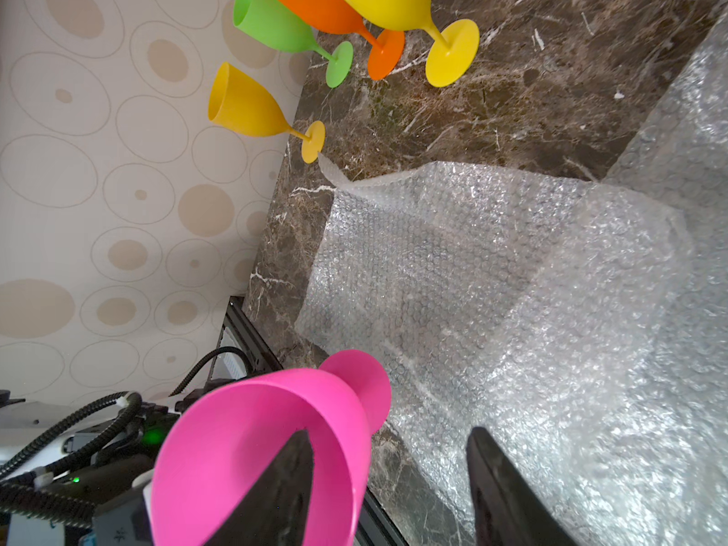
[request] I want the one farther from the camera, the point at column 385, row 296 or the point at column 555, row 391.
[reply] point at column 385, row 296
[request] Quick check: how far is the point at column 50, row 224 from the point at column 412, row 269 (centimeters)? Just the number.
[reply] 60.3
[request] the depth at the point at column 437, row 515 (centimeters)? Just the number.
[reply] 31.7
